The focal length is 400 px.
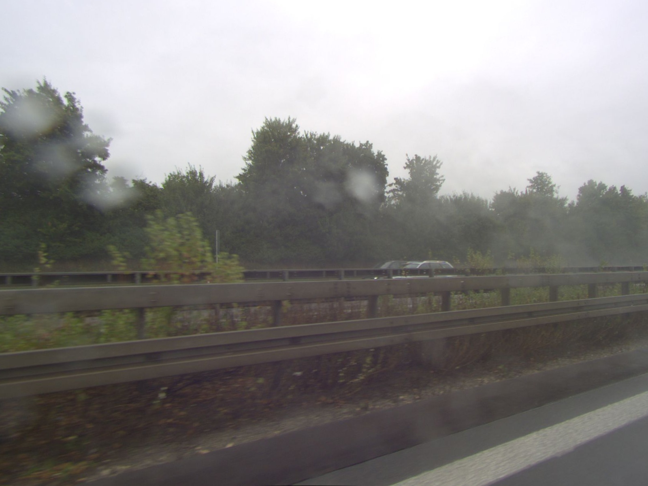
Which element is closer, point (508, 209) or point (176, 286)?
point (176, 286)

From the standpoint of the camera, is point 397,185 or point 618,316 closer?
point 618,316

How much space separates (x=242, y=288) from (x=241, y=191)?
28386 millimetres

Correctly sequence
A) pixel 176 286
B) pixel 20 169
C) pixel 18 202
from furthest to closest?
pixel 18 202
pixel 20 169
pixel 176 286

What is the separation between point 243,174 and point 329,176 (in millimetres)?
7545

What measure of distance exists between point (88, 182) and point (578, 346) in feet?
87.9

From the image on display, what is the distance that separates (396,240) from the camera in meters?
38.3

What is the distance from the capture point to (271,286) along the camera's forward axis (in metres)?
4.02

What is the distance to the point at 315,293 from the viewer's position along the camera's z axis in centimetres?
426

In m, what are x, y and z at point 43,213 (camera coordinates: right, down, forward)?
(-17.09, -1.72, 23.79)

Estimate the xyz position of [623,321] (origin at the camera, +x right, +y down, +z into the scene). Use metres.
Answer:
(5.64, 1.42, 7.71)

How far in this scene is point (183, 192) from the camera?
92.6 ft

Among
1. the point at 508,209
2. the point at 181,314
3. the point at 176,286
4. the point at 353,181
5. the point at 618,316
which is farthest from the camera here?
the point at 508,209

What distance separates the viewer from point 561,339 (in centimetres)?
657

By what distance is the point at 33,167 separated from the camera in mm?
23088

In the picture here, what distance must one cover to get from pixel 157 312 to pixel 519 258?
10.7 m

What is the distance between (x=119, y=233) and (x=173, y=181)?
5694 millimetres

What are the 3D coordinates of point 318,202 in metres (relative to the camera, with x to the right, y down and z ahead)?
(-0.50, -3.32, 34.04)

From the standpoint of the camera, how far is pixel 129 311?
3458 mm

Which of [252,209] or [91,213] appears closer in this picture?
[91,213]

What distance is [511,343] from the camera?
19.9ft

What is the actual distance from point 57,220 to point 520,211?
49.7 m

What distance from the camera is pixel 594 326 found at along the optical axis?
23.5 feet
